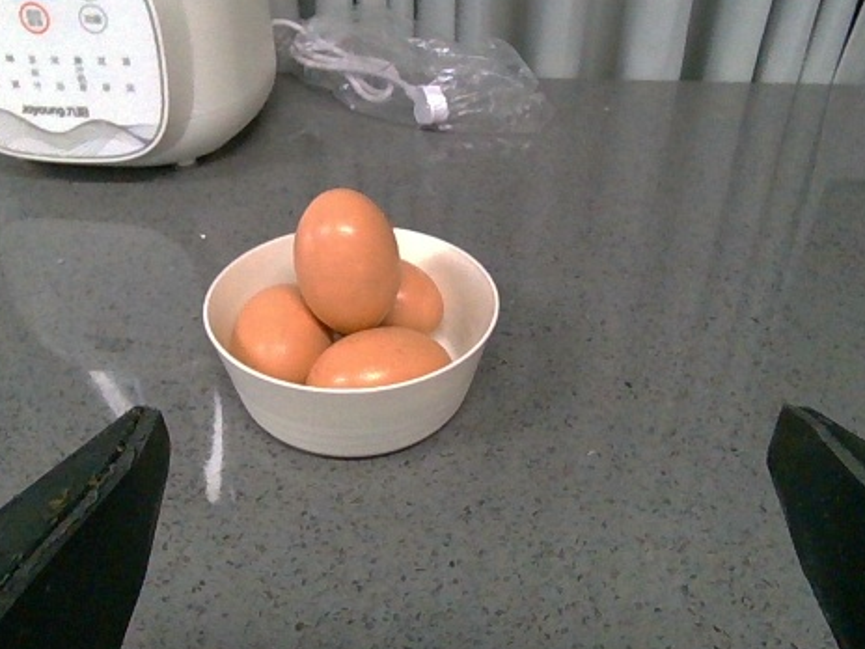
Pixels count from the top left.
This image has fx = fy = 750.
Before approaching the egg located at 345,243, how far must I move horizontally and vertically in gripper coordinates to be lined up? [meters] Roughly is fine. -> Left by 0.03 meters, then down by 0.07 meters.
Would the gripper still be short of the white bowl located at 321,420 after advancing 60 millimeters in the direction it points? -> Yep.
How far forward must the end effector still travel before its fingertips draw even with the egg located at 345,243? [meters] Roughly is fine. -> 0.18 meters.
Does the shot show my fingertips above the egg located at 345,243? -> Nope.
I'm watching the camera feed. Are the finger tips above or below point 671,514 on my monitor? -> Above.
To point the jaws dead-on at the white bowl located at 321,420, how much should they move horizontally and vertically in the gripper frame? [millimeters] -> Left by 35 millimeters, then down by 114 millimeters.
